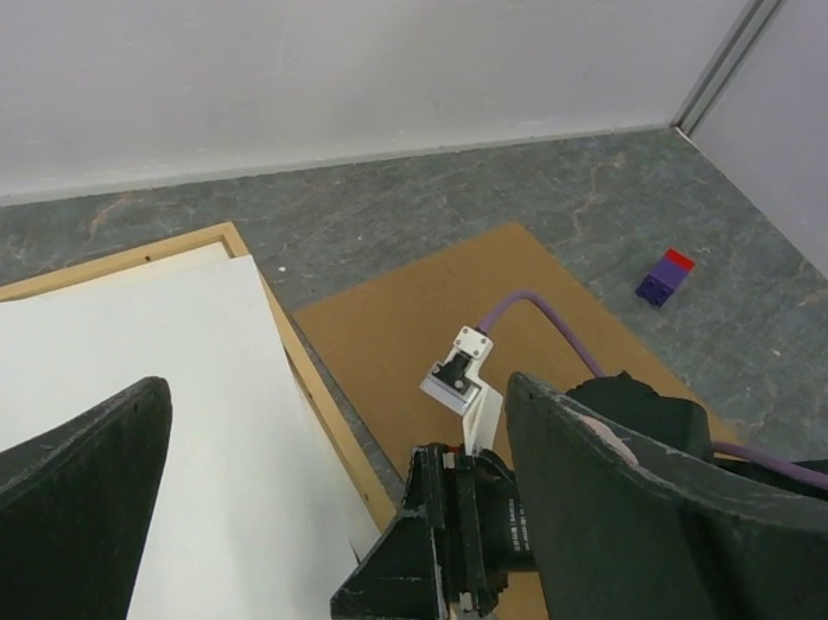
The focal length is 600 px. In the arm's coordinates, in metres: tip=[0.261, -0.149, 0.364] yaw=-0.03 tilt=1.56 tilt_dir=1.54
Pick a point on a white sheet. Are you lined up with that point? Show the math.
White sheet: at (246, 560)
Going straight down, the gripper lands: below the image
Gap right in the image ≈ -0.032 m
Gap up in the image ≈ 0.063 m
Image right, in the arm's axes = (cos(yaw), sin(yaw)) = (cos(-0.03), sin(-0.03)) = (1.000, -0.030)
Image up, in the arm's axes = (-sin(yaw), cos(yaw)) = (0.030, 1.000)
Move = gap right * image right + gap up * image up = -0.032 * (1.000, -0.030) + 0.063 * (0.030, 1.000) = (-0.030, 0.064) m
New position = tip + move = (0.261, -0.149) + (-0.030, 0.064) = (0.231, -0.085) m
Length of the move = sqrt((-0.030)^2 + 0.064^2) = 0.071 m
Lined up (within 0.02 m)? 0.071 >= 0.02, so no
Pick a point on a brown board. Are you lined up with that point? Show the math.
Brown board: at (381, 330)
Going straight down, the gripper lands: below the image
Gap right in the image ≈ 0.080 m
Gap up in the image ≈ 0.285 m
Image right, in the arm's axes = (cos(yaw), sin(yaw)) = (cos(-0.03), sin(-0.03)) = (1.000, -0.030)
Image up, in the arm's axes = (-sin(yaw), cos(yaw)) = (0.030, 1.000)
Move = gap right * image right + gap up * image up = 0.080 * (1.000, -0.030) + 0.285 * (0.030, 1.000) = (0.089, 0.283) m
New position = tip + move = (0.261, -0.149) + (0.089, 0.283) = (0.350, 0.134) m
Length of the move = sqrt(0.089^2 + 0.283^2) = 0.297 m
Lined up (within 0.02 m)? 0.297 >= 0.02, so no
